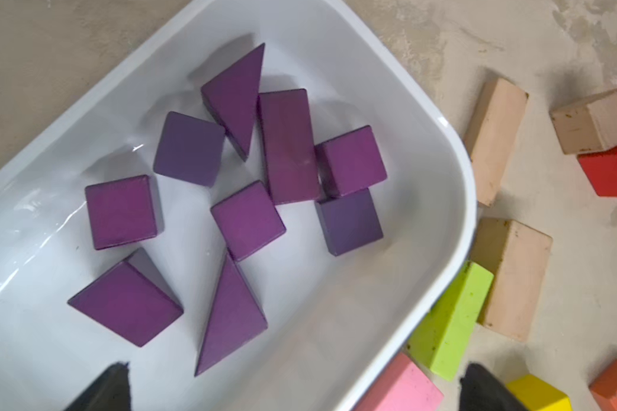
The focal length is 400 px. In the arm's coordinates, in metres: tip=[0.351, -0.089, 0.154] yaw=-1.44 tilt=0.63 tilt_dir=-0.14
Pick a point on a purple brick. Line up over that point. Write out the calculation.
Purple brick: at (283, 108)
Spot straight below the gripper: (254, 287)
Gap right in the picture ≈ 0.014 m
Gap up in the picture ≈ 0.091 m
Picture right, in the arm's axes = (cos(yaw), sin(yaw)) = (cos(-1.44), sin(-1.44)) = (0.130, -0.991)
Picture up, in the arm's axes = (-sin(yaw), cos(yaw)) = (0.991, 0.130)
Move = gap right · picture right + gap up · picture up = 0.014 · (0.130, -0.991) + 0.091 · (0.991, 0.130) = (0.092, -0.002) m
New position = tip + move = (0.351, -0.089) + (0.092, -0.002) = (0.443, -0.091) m
Distance to move = √(0.092² + (-0.002)²) = 0.092 m
Lined up already (within 0.02 m)? 0.092 ≥ 0.02, so no
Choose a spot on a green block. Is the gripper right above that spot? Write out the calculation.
Green block: at (437, 345)
Spot straight below the gripper: (254, 287)
Gap right in the picture ≈ 0.099 m
Gap up in the picture ≈ -0.030 m
Picture right, in the arm's axes = (cos(yaw), sin(yaw)) = (cos(-1.44), sin(-1.44)) = (0.130, -0.991)
Picture up, in the arm's axes = (-sin(yaw), cos(yaw)) = (0.991, 0.130)
Move = gap right · picture right + gap up · picture up = 0.099 · (0.130, -0.991) + (-0.030) · (0.991, 0.130) = (-0.017, -0.102) m
New position = tip + move = (0.351, -0.089) + (-0.017, -0.102) = (0.334, -0.191) m
Distance to move = √((-0.017)² + (-0.102)²) = 0.103 m
Lined up (within 0.02 m)? 0.103 ≥ 0.02, so no
